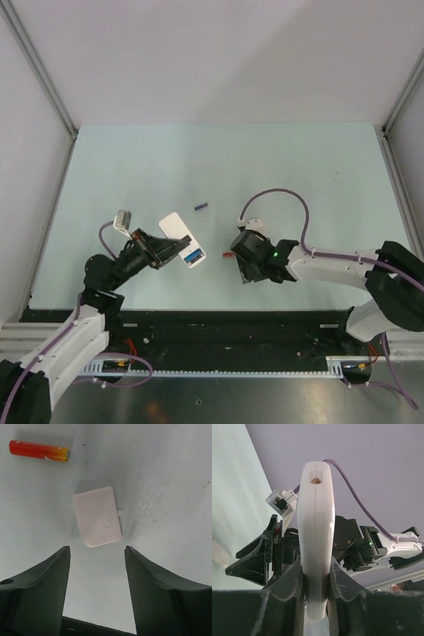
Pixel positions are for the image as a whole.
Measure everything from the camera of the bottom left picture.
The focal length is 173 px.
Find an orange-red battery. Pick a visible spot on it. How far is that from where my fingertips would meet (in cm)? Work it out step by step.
Where the fingertips would meet: pixel (97, 550), depth ≈ 14.9 cm
Orange-red battery: pixel (39, 451), depth ≈ 12.7 cm
Ahead = object depth - fingertip depth = 12.7 - 14.9 = -2.2 cm
Right of the fingertips ≈ -4.3 cm
Down from the fingertips ≈ -7.6 cm
Straight-line distance = sqrt(ahead^2 + right^2 + down^2) = sqrt((-2.2)^2 + (-4.3)^2 + (-7.6)^2) = 9.0 cm
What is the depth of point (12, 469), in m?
0.140
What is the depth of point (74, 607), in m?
0.191
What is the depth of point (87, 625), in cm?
20.2
